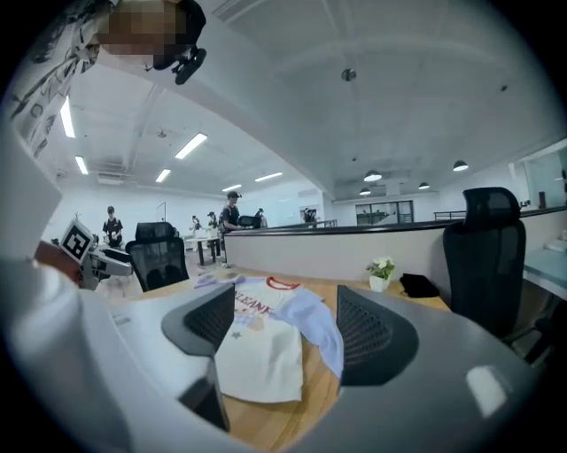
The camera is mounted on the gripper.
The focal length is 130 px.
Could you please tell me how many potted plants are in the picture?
There is one potted plant.
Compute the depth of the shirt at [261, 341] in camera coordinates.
0.9 ft
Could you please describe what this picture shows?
A gripper's two dark jaws are held over a wooden table with a shirt laid on it, in a bright, open office-like room with black chairs and several people in the background.
